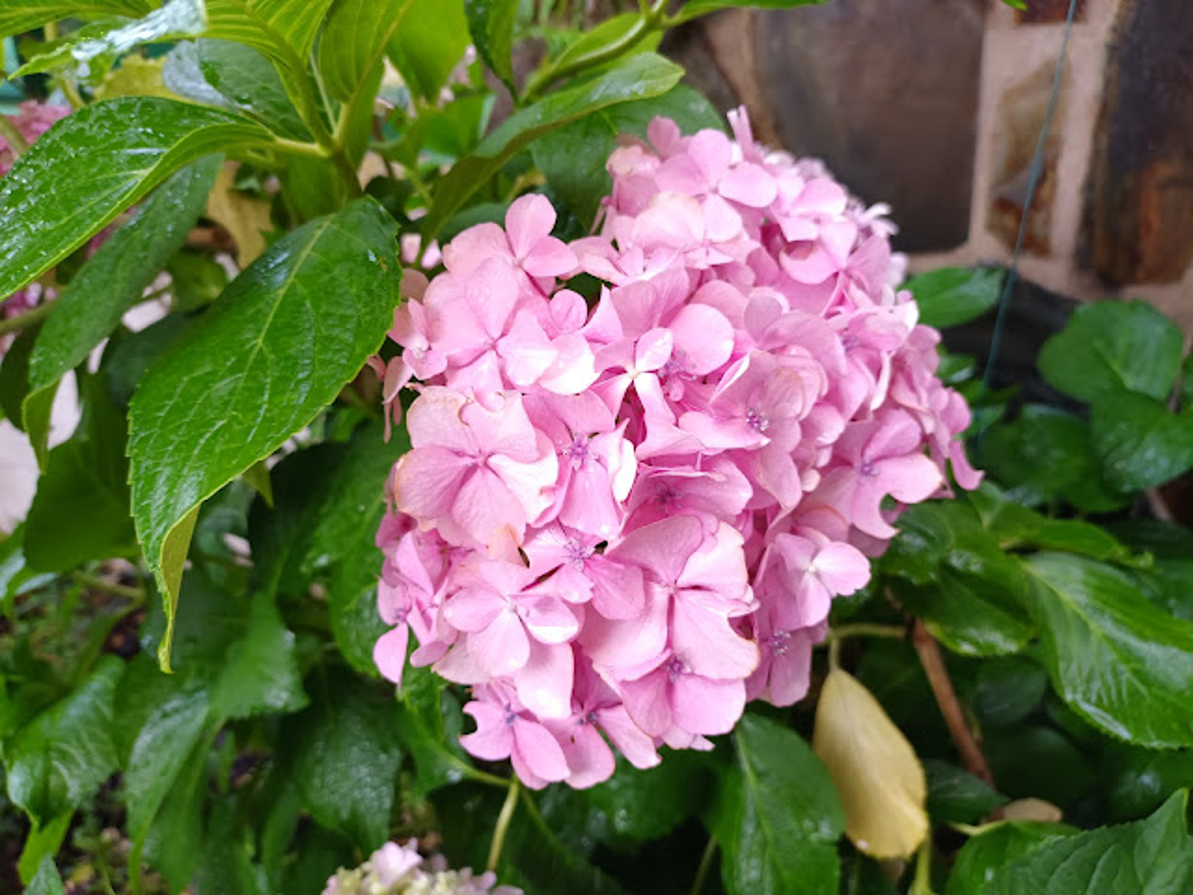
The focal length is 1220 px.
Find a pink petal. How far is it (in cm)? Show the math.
Pixel: (547, 681)
Edge pixels: (547, 716), (548, 646)
Size in pixels = √((548 − 547)² + (716 − 646)²) = 70 px
Actual size ≈ 1.7 cm
Depth = focal length × actual size ÷ size in pixels = 1220 × 1.7 ÷ 70 = 29.6 cm
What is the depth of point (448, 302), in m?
0.306
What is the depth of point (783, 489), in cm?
29.4
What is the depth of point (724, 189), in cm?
33.7
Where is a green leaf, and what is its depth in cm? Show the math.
Pixel: (256, 371)
Edge pixels: (137, 528), (383, 211)
Size in pixels = √((383 − 137)² + (528 − 211)²) = 401 px
Actual size ≈ 9.5 cm
Depth = focal length × actual size ÷ size in pixels = 1220 × 9.5 ÷ 401 = 28.9 cm
